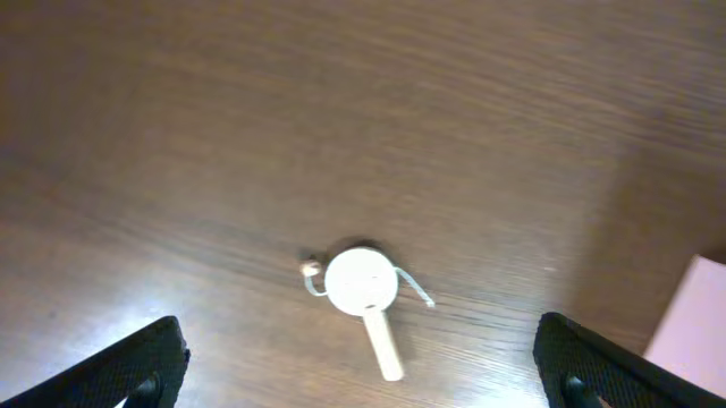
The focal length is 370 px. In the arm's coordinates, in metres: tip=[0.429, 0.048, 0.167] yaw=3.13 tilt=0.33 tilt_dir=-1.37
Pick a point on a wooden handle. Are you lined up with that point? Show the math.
Wooden handle: pixel (374, 317)
Where the gripper would land: (381, 219)
Error right in the picture ≈ -0.004 m
Error up in the picture ≈ -0.071 m
Picture right, in the arm's axes = (cos(yaw), sin(yaw)) = (cos(3.13), sin(3.13)) = (-1.000, 0.012)
Picture up, in the arm's axes = (-sin(yaw), cos(yaw)) = (-0.012, -1.000)
Move = error right × picture right + error up × picture up = -0.004 × (-1.000, 0.012) + (-0.071) × (-0.012, -1.000) = (0.005, 0.071) m
Goal = tip + move = (0.429, 0.048) + (0.005, 0.071) = (0.434, 0.119) m
Distance to move = √(0.005² + 0.071²) = 0.071 m
Lined up (within 0.02 m)? 0.071 ≥ 0.02, so no
